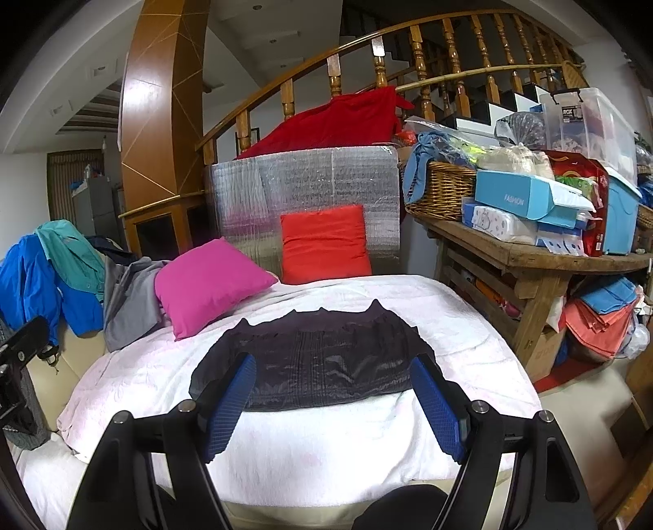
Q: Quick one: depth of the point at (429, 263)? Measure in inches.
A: 51.8
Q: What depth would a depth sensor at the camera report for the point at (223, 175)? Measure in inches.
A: 42.3
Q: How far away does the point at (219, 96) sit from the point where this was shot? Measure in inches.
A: 118.9
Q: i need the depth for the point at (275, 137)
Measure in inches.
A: 40.8
